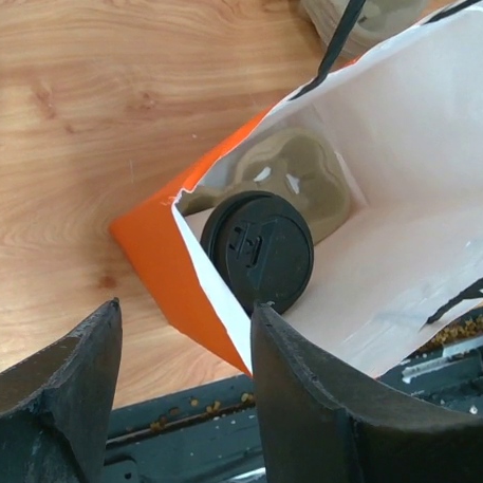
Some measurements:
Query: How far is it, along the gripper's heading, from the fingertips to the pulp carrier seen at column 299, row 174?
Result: About 25.9 centimetres
